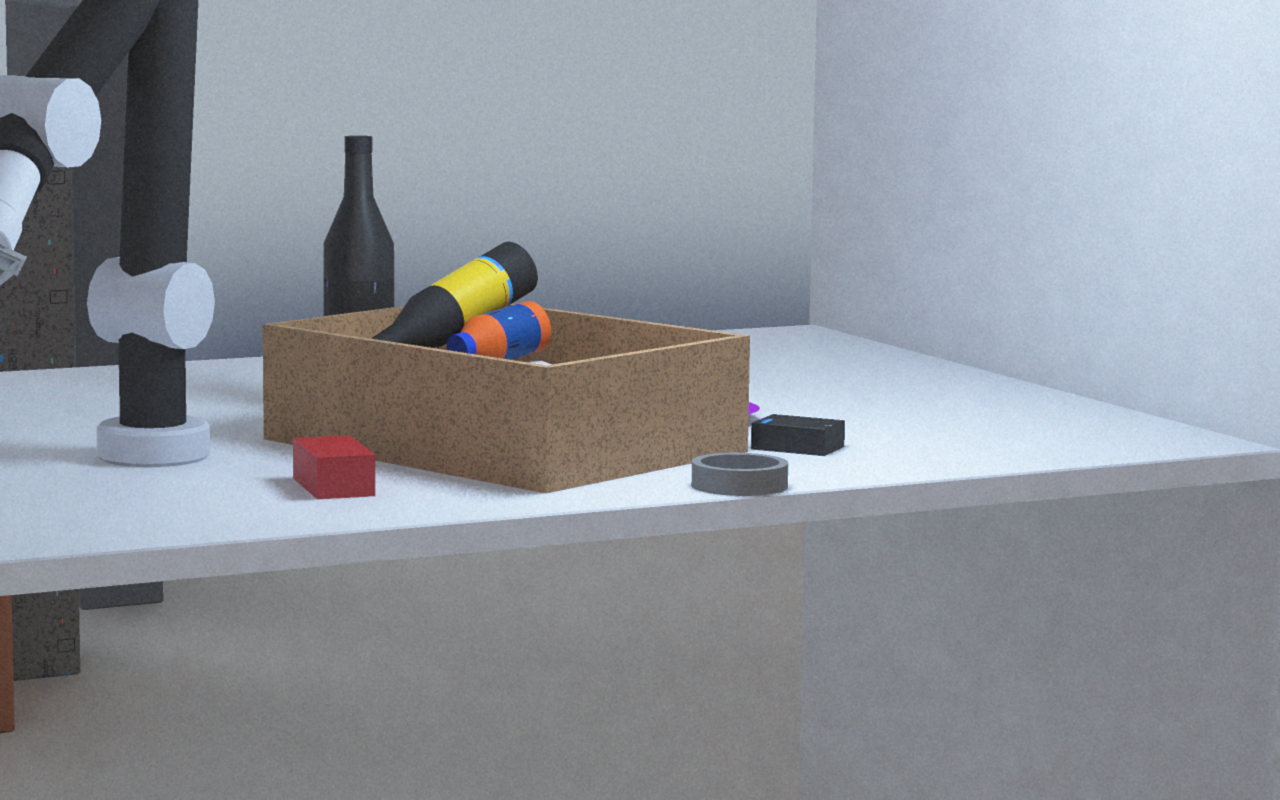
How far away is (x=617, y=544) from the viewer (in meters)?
5.821

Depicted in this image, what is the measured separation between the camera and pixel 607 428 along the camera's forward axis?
2.769m

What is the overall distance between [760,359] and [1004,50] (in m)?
0.482

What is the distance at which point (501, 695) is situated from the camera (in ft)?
15.380

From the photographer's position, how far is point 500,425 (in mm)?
2745

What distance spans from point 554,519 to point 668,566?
118.67 inches

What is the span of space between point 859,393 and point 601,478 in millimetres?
614

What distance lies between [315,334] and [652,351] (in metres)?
0.353

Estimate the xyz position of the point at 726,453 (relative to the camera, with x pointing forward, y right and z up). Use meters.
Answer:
(2.798, 0.084, -0.052)

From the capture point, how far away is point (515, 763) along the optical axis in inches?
169.85

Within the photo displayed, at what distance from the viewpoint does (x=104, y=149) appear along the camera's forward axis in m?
5.103

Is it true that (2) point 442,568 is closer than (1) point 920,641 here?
No

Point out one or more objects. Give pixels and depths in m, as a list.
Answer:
- block (334, 467): 2.675 m
- box (798, 434): 2.927 m

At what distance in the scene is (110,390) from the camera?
3.264 m

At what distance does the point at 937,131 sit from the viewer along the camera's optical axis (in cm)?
355.1

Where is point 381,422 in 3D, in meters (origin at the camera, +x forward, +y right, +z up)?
(2.854, -0.256, -0.022)

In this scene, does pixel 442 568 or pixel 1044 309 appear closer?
pixel 1044 309

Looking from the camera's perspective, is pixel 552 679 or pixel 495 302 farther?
pixel 552 679
